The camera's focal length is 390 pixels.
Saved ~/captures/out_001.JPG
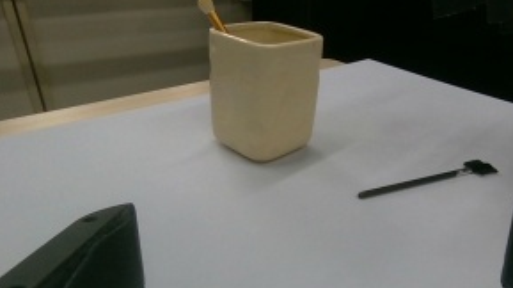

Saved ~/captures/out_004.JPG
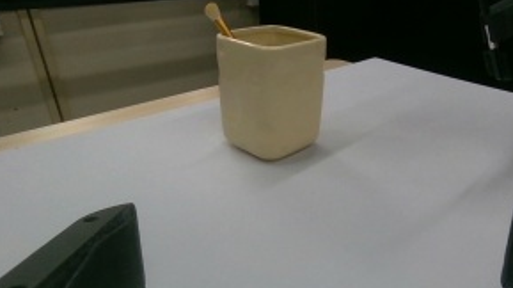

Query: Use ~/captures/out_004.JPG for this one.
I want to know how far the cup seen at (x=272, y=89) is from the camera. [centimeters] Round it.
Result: It's about 33 centimeters away.
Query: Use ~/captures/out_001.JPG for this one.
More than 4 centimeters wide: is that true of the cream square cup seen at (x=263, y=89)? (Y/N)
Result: Y
